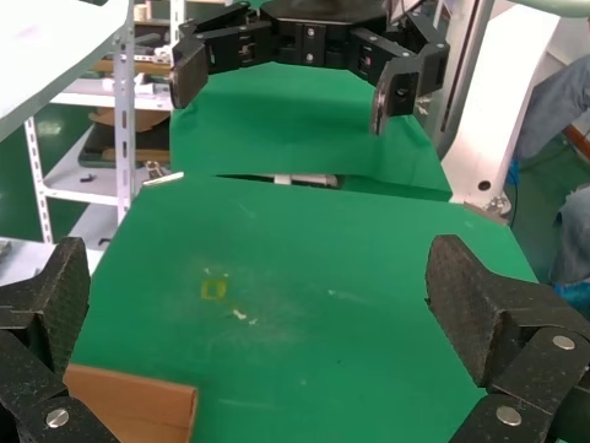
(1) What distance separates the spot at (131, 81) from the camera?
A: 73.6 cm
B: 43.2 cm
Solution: A
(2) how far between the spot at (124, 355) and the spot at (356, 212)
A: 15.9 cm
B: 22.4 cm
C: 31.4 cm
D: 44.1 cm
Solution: D
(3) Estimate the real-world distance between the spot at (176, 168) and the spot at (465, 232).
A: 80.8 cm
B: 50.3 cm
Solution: A
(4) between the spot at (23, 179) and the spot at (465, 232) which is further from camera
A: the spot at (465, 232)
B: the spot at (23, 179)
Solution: B
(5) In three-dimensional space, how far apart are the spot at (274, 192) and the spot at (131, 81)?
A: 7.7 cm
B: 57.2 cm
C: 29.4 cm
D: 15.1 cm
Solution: C
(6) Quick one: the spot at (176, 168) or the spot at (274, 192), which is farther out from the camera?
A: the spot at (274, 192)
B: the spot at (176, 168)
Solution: B
